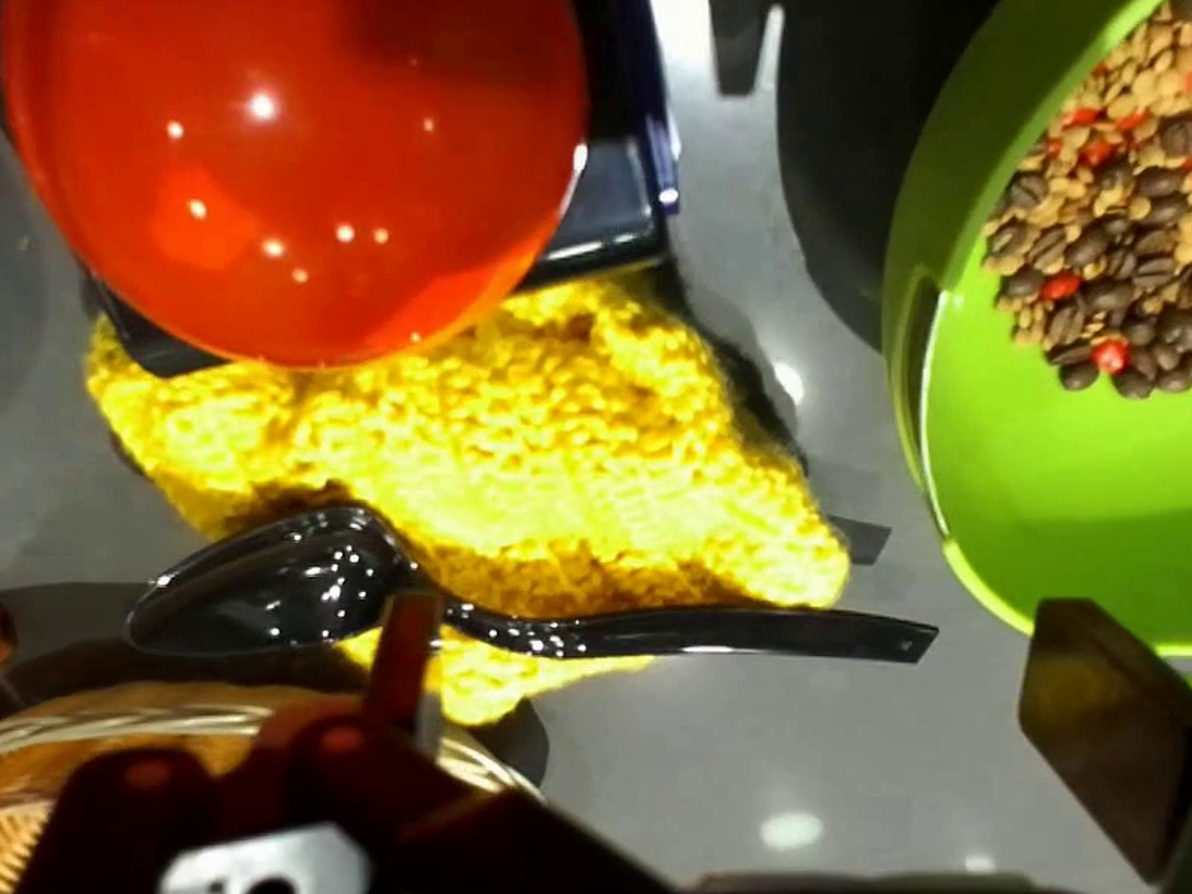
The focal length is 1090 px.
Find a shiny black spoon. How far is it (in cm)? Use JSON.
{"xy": [287, 585], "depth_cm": 29.1}
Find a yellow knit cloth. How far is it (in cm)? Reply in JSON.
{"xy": [545, 444], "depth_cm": 25.2}
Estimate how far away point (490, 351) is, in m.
0.245
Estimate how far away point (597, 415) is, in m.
0.249
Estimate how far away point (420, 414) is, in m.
0.252
